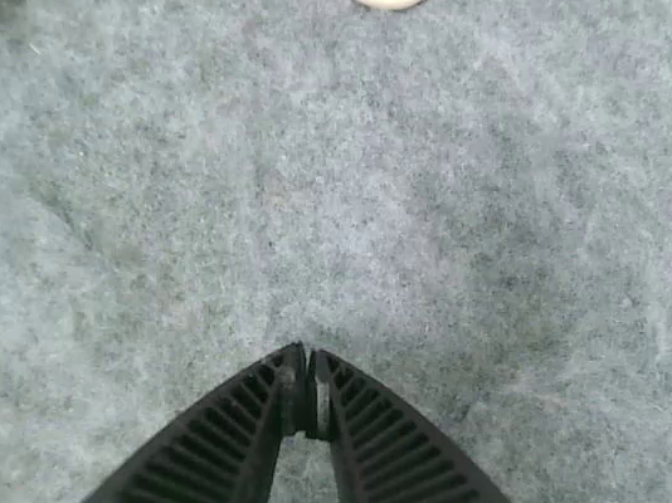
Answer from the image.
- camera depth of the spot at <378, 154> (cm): 16.4
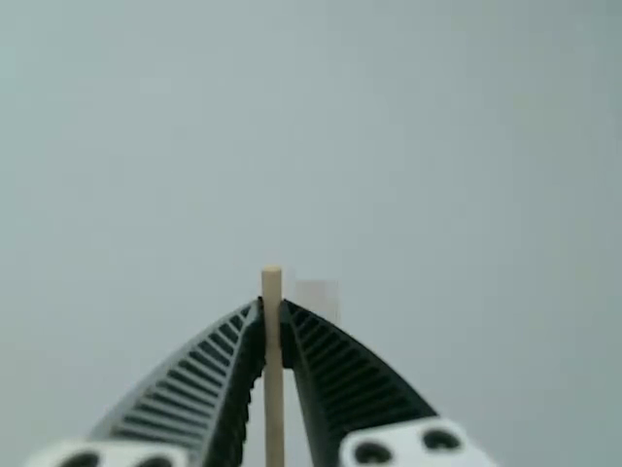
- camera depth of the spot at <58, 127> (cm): 42.0
